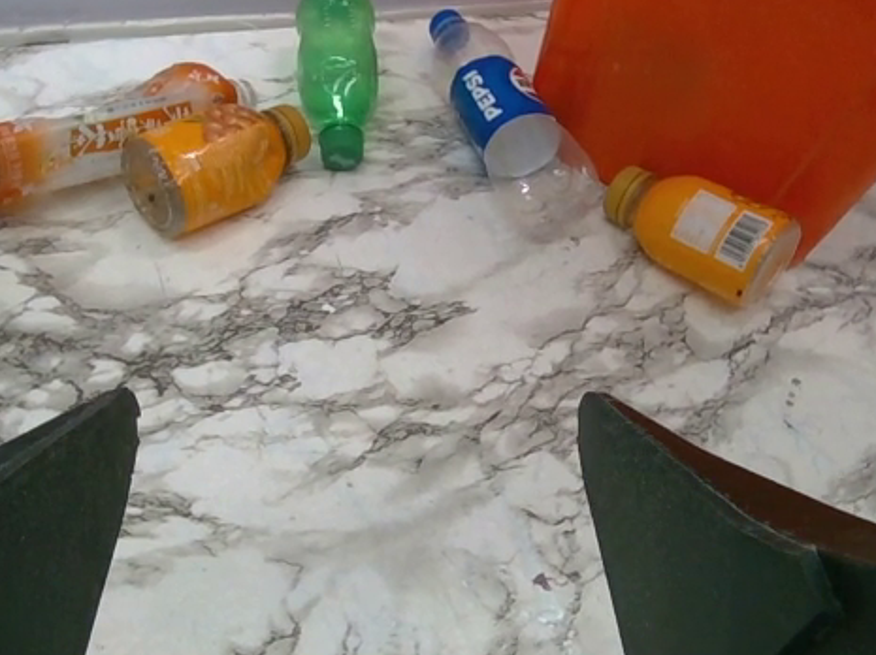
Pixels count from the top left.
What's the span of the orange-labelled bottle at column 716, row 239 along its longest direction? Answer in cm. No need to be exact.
12 centimetres.
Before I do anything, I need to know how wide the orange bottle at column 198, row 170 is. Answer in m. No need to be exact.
0.06 metres.
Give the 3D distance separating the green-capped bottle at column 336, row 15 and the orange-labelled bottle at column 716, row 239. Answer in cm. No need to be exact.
31 centimetres.
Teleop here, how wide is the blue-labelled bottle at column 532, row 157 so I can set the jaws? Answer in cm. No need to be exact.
5 centimetres.
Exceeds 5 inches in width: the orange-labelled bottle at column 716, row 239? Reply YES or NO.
NO.
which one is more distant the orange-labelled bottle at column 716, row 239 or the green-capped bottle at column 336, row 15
The green-capped bottle.
